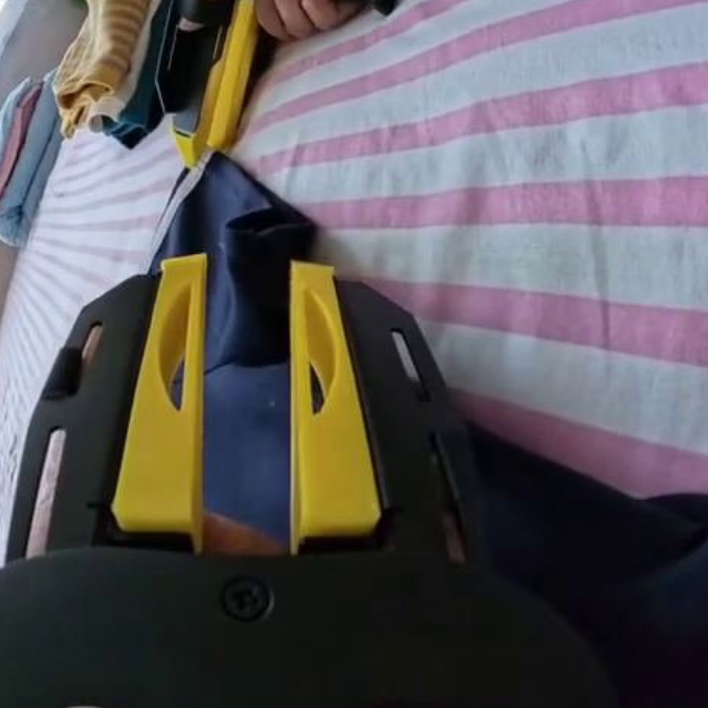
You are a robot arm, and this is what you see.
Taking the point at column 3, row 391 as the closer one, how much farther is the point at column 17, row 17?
20.4cm

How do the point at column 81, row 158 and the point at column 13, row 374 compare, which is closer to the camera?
the point at column 81, row 158

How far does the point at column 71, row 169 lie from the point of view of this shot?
108.5cm

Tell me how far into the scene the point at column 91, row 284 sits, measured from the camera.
72.9cm

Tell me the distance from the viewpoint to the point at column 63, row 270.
92.3cm

